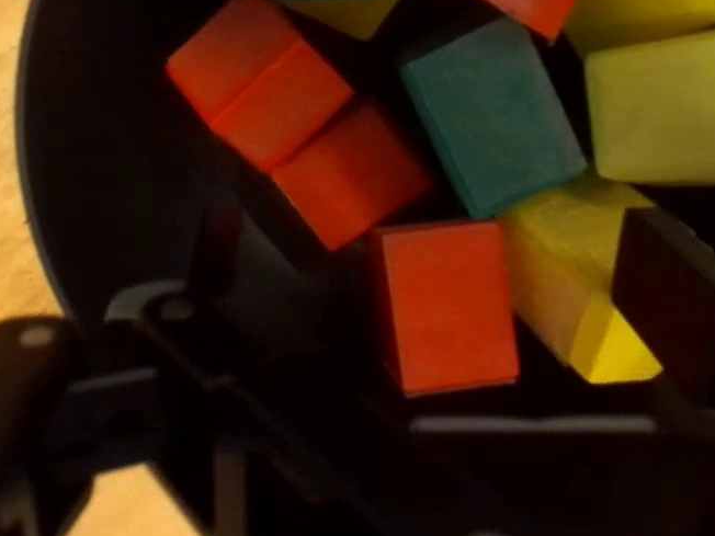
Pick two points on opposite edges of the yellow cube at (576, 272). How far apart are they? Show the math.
Real size: about 4.4 cm
Opposite edges: (570, 184), (584, 378)
Size in the image = sqrt((584 - 570)^2 + (378 - 184)^2) = 195 px
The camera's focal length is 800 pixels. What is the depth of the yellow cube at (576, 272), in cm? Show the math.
Distance from the camera = focal length * real size / size in the image = 800 * 4.4 / 195 = 18.1 cm
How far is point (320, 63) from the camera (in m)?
0.18
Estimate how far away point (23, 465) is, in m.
0.09
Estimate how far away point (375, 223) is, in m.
0.19
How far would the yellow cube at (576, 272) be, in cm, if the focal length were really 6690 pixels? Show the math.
Distance from the camera = focal length * real size / size in the image = 6690 * 4.4 / 195 = 151.0 cm
